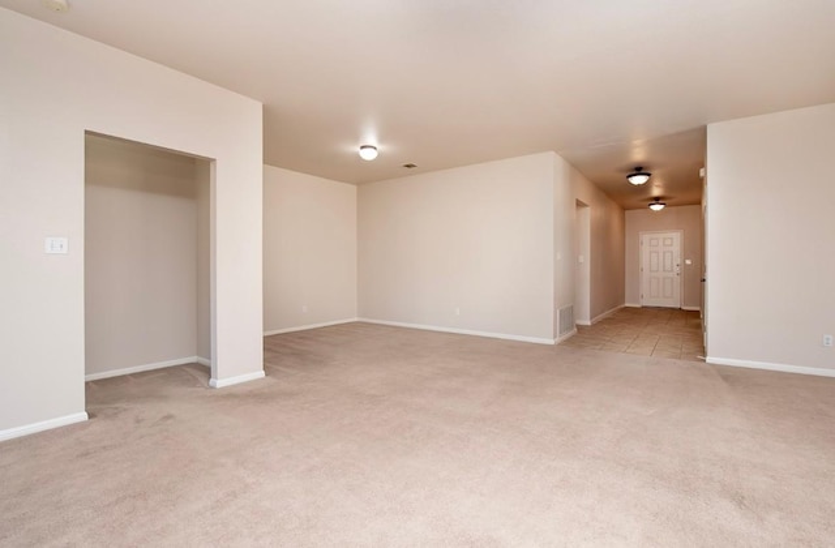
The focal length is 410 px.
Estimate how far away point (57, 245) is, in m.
2.797
